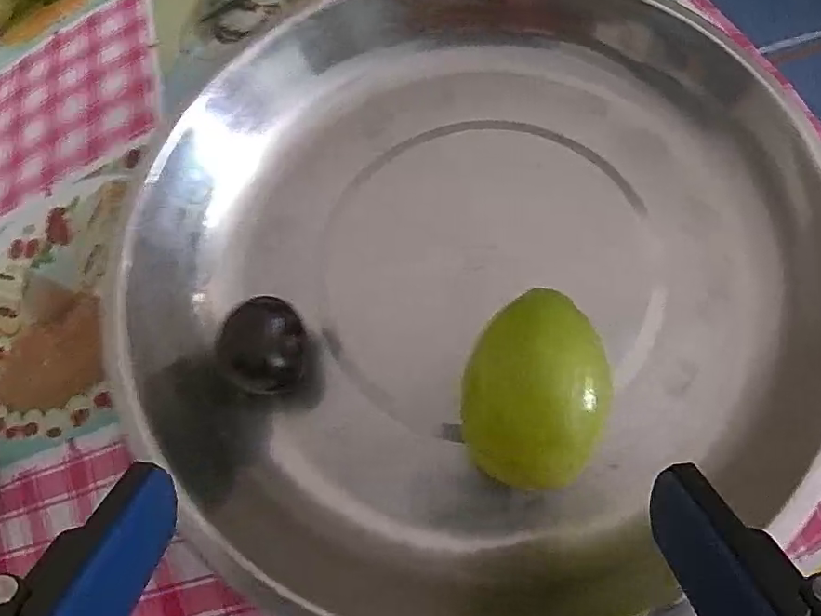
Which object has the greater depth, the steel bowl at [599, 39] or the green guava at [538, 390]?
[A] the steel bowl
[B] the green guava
A
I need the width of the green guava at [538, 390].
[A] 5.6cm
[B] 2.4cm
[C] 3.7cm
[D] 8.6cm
C
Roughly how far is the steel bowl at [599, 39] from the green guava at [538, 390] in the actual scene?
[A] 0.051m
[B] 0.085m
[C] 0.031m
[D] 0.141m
D
